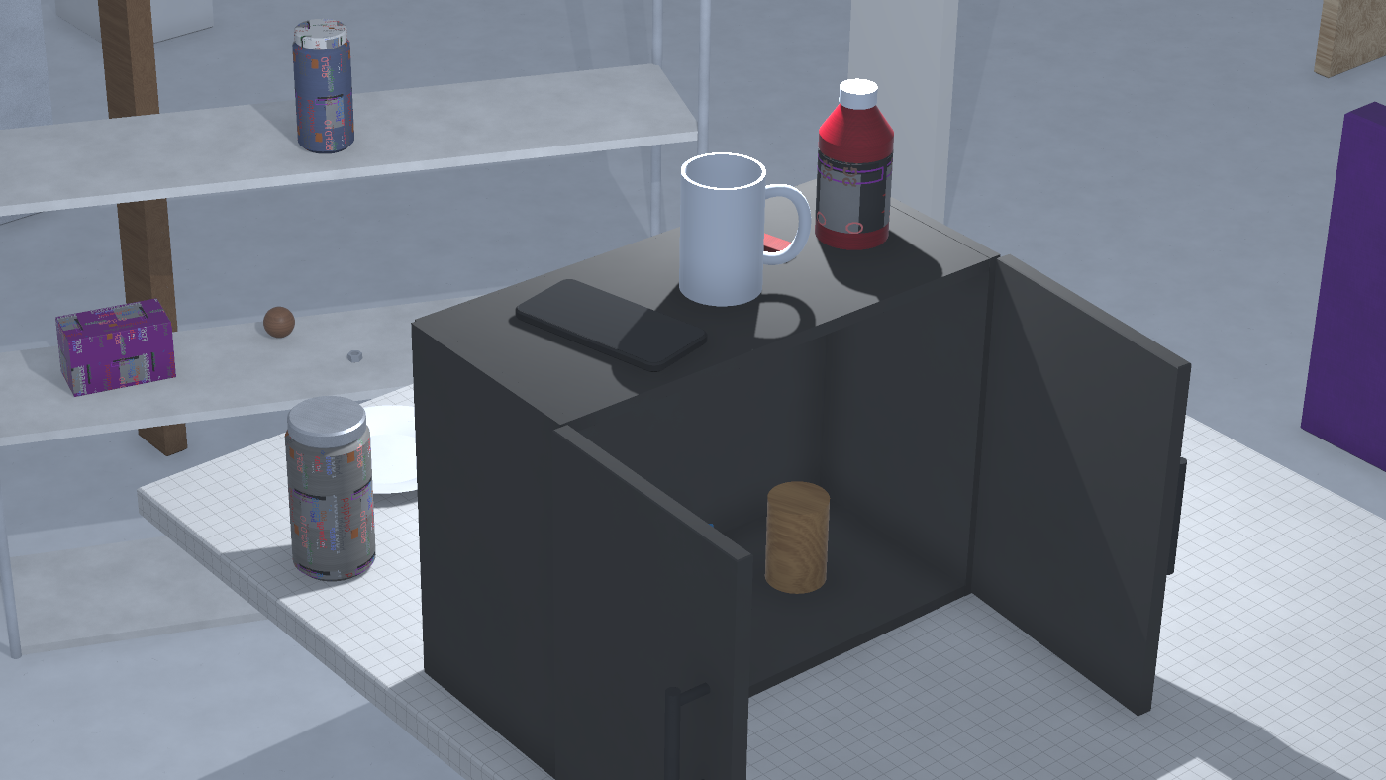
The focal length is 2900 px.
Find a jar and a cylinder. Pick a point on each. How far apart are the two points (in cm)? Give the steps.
Jar: pixel (330, 488), depth ~ 244.1 cm
Cylinder: pixel (797, 536), depth ~ 244.1 cm
Offset across the image ~ 39.5 cm
Depth offset = 244.1 - 244.1 = 0.0 cm
Distance = sqrt(offset across the image**2 + depth offset**2) = sqrt(39.5**2 + 0.0**2) = 39.5 cm
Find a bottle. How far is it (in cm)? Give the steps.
Location: (854, 171)
Edge pixels: (851, 250), (858, 79)
Apparent size = sqrt((858 - 851)**2 + (250 - 79)**2) = 171 px
Actual size ~ 13.8 cm
Distance = focal length * actual size / apparent size = 2900 * 13.8 / 171 = 234.0 cm
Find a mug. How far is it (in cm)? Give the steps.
Location: (730, 228)
Edge pixels: (744, 301), (746, 156)
Apparent size = sqrt((746 - 744)**2 + (301 - 156)**2) = 145 px
Actual size ~ 11.3 cm
Distance = focal length * actual size / apparent size = 2900 * 11.3 / 145 = 226.0 cm
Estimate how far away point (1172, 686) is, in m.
2.382
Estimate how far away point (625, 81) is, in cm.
363.6
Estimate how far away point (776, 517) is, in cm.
244.1
